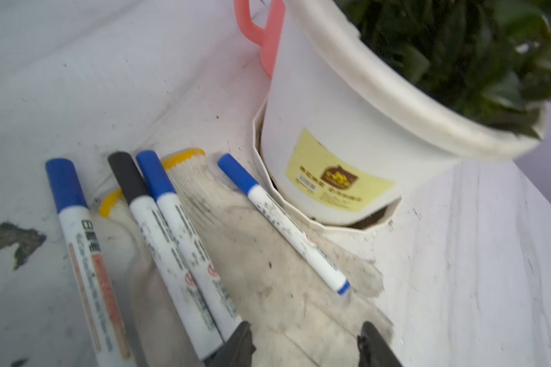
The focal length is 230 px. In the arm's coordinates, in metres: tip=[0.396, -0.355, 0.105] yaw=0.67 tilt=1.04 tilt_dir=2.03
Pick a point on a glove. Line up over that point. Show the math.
Glove: pixel (277, 286)
Going straight down, the gripper lands at: (269, 343)
Offset right in the picture ≈ 0.002 m
Offset up in the picture ≈ 0.035 m
Picture right, in the arm's axes = (cos(yaw), sin(yaw)) = (cos(0.67), sin(0.67)) = (0.784, 0.621)
Picture up, in the arm's axes = (-sin(yaw), cos(yaw)) = (-0.621, 0.784)
Move = offset right * picture right + offset up * picture up = 0.002 * (0.784, 0.621) + 0.035 * (-0.621, 0.784) = (-0.020, 0.029) m
Target = tip + move = (0.396, -0.355) + (-0.020, 0.029) = (0.376, -0.326) m
Distance to move = sqrt((-0.020)^2 + 0.029^2) = 0.035 m
Lined up to begin with (within 0.02 m)? 0.035 >= 0.02, so no
